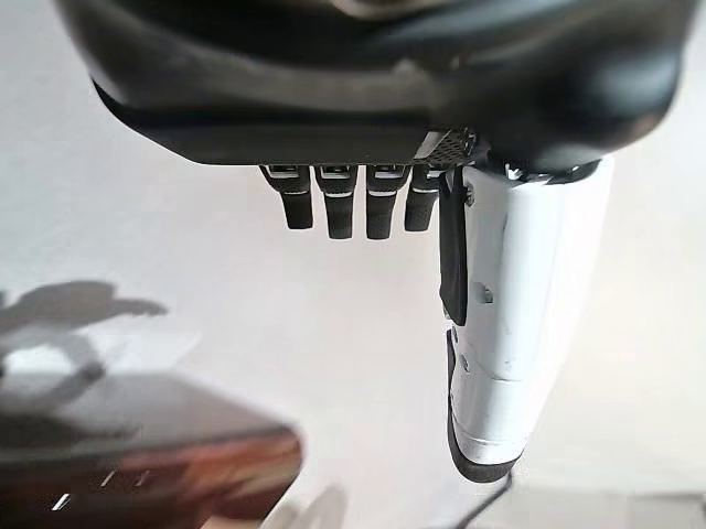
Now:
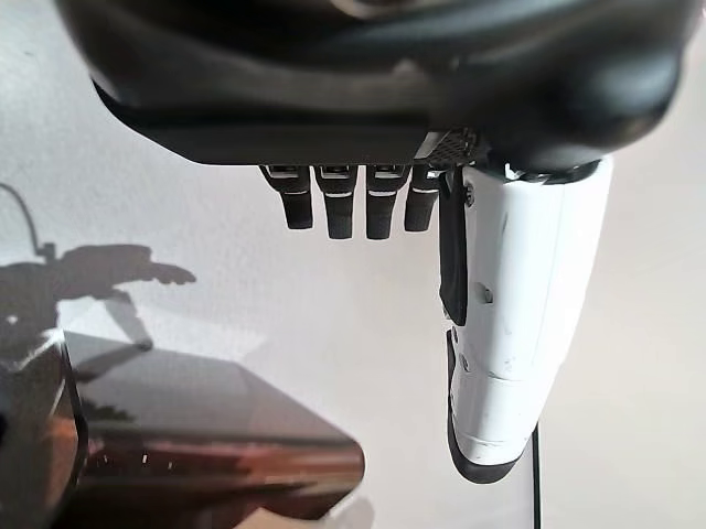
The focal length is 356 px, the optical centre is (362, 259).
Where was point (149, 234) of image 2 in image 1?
[31, 226]
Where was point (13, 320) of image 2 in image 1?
out of view
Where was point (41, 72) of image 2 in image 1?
out of view
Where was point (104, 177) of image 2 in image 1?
out of view
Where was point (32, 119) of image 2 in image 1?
out of view
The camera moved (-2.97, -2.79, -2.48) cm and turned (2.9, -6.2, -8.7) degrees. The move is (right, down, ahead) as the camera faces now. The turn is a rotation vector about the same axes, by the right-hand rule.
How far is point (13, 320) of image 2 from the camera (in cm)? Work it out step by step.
In image 1: out of view, so can't triangulate
Depth: about 29.6 cm
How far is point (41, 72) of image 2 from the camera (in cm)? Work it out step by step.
In image 1: out of view, so can't triangulate
Depth: about 32.9 cm
